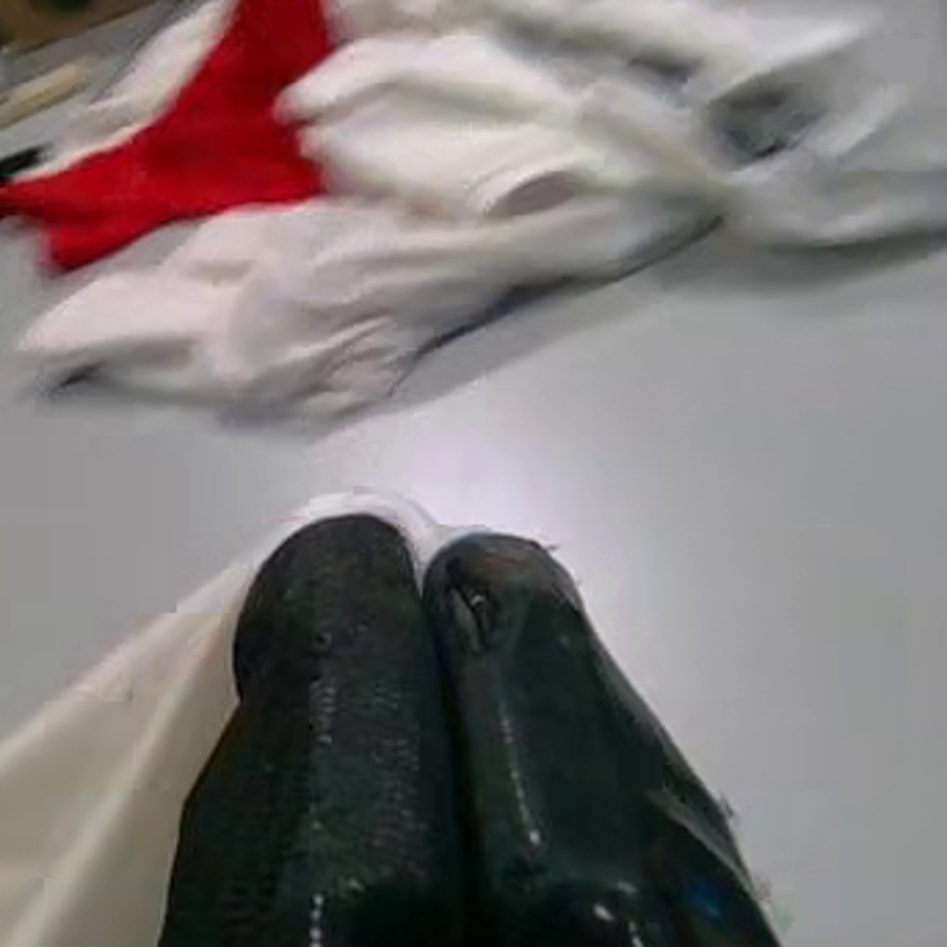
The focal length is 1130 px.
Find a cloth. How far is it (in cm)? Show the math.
Pixel: (213, 155)
Edges: (61, 266), (331, 47)
Apparent span = √((331 − 61)² + (266 − 47)²) = 348 px
Real span ≈ 24.4 cm
Distance = focal length × real span ÷ apparent span = 1130 × 24.4 ÷ 348 = 79.2 cm
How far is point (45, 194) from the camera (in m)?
0.88
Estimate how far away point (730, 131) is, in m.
0.49
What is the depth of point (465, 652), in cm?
7.3
